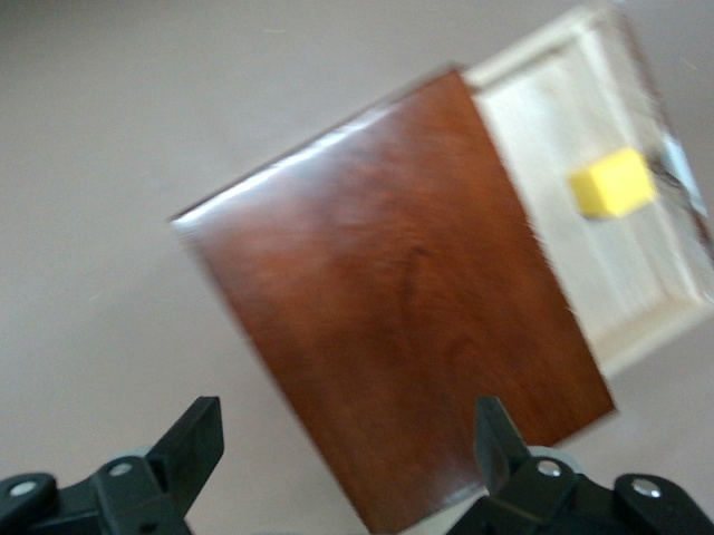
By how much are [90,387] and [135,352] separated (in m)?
0.076

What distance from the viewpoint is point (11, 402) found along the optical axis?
1.820 feet

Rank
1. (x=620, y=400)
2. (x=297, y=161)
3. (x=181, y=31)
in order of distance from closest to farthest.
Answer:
(x=297, y=161) → (x=181, y=31) → (x=620, y=400)

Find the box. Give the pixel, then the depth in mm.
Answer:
(391, 290), 358 mm

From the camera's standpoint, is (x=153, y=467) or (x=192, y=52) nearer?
(x=153, y=467)

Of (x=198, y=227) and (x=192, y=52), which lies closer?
(x=198, y=227)

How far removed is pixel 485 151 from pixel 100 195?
1.494ft

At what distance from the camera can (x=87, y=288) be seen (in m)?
0.541

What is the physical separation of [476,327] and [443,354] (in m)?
0.037

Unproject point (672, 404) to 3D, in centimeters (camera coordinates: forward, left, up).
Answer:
(63.0, -45.8, -19.4)

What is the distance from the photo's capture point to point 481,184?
351mm

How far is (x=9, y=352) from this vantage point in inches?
21.46

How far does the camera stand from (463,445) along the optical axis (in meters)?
0.388

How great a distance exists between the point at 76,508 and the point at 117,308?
0.506 m

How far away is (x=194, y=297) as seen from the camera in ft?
1.817

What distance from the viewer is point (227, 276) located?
1.129 feet

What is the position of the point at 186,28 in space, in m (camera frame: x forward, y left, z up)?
(0.505, 0.205, 0.288)

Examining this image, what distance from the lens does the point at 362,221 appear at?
34.7cm
